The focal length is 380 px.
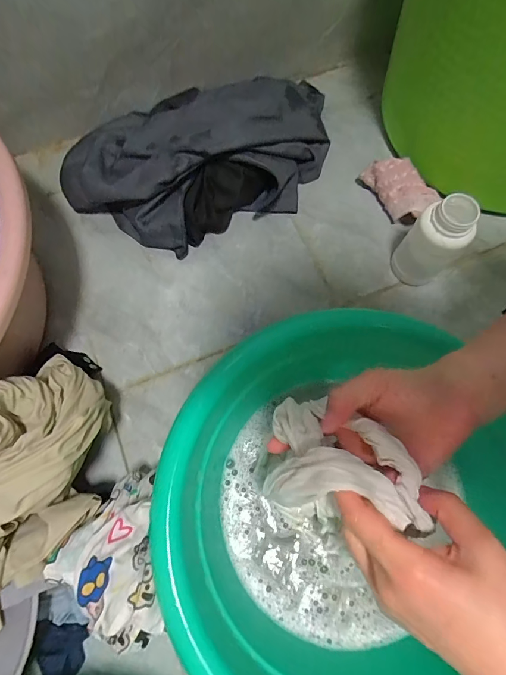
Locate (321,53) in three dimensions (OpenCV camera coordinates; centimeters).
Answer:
(11.3, -46.7, 62.2)

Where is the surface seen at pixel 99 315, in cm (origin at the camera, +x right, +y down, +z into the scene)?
(-19.2, -2.7, 47.3)

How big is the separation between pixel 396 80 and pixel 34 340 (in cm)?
55.8

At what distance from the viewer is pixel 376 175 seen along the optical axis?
0.519 meters

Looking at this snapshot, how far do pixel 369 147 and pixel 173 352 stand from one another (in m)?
0.445

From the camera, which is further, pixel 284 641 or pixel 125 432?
pixel 125 432

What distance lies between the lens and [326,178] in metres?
0.556

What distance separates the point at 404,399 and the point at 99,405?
0.258 metres

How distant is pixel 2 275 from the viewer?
1.028 feet

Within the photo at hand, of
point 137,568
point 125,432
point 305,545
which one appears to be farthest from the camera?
point 125,432

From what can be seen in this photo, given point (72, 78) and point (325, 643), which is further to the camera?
point (72, 78)

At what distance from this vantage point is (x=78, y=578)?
27.8 cm

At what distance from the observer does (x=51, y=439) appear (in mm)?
297

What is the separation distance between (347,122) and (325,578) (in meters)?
0.630

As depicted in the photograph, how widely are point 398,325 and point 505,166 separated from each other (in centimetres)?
28.9

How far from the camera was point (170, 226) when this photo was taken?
1.522 ft

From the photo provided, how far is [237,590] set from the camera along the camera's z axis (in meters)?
0.356

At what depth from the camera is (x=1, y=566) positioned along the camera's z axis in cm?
28.5

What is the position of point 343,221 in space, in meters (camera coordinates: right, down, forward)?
(0.127, -0.163, 0.532)

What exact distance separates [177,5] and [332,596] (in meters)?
0.687

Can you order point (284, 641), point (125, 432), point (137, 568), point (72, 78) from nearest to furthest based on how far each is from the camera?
point (137, 568) < point (284, 641) < point (125, 432) < point (72, 78)

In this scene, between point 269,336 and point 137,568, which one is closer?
point 137,568

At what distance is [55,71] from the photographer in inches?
17.99
